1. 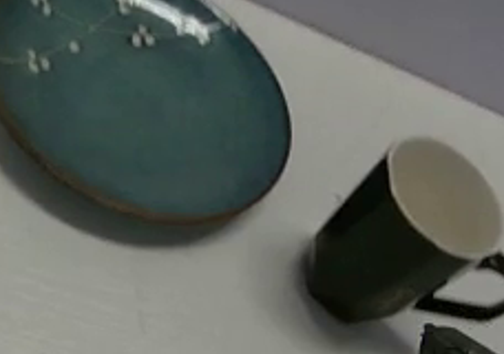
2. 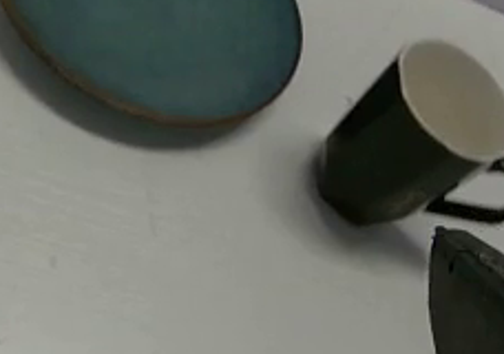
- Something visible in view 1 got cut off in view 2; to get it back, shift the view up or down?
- Up.
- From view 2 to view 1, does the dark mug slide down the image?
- Yes.
